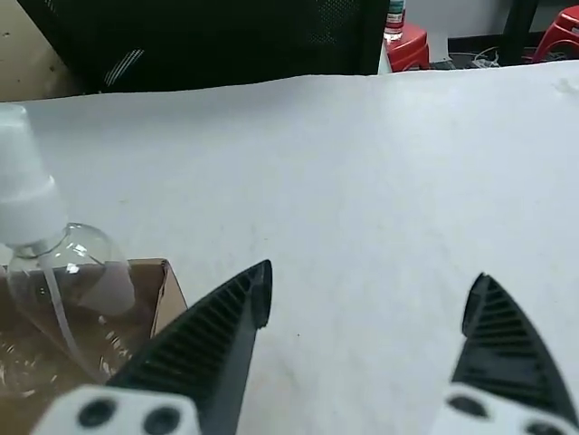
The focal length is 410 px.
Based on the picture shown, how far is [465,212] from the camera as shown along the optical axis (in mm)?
301

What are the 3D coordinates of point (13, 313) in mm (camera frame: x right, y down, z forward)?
(-159, 53, 226)

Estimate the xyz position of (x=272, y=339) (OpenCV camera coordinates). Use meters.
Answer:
(-0.015, 0.068, 0.230)

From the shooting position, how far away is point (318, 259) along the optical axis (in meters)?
0.272

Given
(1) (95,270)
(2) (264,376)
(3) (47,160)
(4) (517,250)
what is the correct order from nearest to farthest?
(1) (95,270) → (2) (264,376) → (4) (517,250) → (3) (47,160)

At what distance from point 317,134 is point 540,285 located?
0.222 m

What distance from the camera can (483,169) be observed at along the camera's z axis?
1.106 ft

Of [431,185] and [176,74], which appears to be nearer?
[431,185]

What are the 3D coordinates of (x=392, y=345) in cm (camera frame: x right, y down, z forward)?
(5.1, 7.0, 22.5)

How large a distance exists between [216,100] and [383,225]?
0.245 m

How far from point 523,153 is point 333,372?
258 millimetres

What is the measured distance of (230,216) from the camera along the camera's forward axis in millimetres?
305

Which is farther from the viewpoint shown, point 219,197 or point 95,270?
point 219,197

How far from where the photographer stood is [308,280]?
0.260m

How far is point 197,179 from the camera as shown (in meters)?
0.338

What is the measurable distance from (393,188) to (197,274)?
163mm

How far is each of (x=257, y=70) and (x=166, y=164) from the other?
21.0cm

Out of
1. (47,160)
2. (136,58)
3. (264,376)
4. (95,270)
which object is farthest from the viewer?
(136,58)

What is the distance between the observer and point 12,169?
127 millimetres

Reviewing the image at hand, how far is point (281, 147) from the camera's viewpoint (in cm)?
37.0

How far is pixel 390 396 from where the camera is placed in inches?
8.09

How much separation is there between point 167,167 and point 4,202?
227 mm

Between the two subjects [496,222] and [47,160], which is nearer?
[496,222]
